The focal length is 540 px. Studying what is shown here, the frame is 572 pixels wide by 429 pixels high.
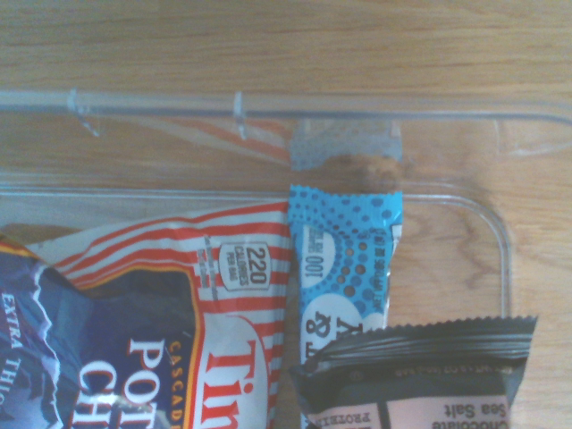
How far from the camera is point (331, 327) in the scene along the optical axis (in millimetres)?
183

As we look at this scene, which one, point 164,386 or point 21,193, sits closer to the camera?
point 164,386

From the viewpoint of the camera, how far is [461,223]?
209 mm

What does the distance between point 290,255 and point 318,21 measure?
3.63 inches

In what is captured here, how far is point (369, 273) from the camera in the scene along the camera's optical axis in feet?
0.610

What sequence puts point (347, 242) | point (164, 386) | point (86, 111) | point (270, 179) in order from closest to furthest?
point (86, 111) → point (164, 386) → point (347, 242) → point (270, 179)

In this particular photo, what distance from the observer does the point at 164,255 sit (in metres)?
0.169

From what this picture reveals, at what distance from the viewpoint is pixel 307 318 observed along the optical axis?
0.185m

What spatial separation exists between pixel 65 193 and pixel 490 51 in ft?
0.568

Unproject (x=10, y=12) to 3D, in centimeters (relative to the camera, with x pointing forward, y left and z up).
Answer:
(21.3, 10.8, 7.7)

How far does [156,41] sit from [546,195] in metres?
0.162

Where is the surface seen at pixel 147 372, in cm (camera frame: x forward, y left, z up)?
(15.4, 3.9, -4.6)

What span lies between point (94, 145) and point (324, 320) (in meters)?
0.111

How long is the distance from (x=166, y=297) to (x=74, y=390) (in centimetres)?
3.4

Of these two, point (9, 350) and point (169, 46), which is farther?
point (169, 46)

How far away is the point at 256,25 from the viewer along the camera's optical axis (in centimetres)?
21.3

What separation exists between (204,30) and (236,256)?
9.3 cm

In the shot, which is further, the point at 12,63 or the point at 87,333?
the point at 12,63

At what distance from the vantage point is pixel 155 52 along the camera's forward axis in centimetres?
21.2

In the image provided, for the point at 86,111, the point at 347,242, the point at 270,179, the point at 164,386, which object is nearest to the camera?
the point at 86,111

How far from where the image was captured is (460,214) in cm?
20.9

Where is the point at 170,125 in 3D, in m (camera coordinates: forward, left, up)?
(0.211, 0.045, 0.033)

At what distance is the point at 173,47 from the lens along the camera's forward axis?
0.212 m
